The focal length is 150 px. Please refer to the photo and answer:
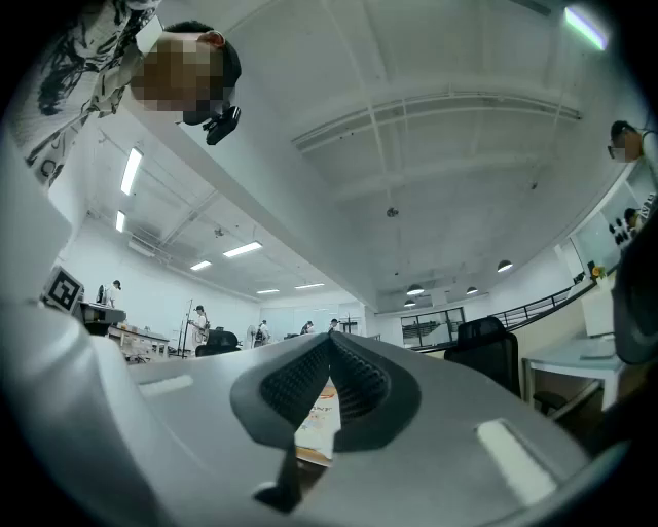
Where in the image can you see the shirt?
[70, 77]

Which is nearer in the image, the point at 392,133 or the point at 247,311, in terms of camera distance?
the point at 392,133

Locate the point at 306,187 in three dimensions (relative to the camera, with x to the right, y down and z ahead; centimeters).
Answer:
(-33.2, -99.0, 205.3)

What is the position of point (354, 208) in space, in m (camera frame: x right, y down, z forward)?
(0.498, -1.050, 3.151)

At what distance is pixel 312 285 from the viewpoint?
604.5 cm

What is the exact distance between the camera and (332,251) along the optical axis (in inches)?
102.42

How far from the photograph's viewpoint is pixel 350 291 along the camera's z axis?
372.1 cm

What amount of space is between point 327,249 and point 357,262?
182.8 centimetres

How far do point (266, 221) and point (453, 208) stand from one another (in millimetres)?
3923

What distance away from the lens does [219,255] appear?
15.296 ft

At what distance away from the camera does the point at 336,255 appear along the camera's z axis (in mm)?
2742

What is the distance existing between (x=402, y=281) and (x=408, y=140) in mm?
5652

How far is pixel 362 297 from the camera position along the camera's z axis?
438.4 cm

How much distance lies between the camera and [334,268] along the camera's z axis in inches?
101.86

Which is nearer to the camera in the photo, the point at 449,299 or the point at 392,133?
the point at 392,133

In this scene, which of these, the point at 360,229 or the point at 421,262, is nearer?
the point at 360,229

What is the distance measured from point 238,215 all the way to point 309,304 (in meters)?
4.33

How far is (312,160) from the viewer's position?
219.3 centimetres
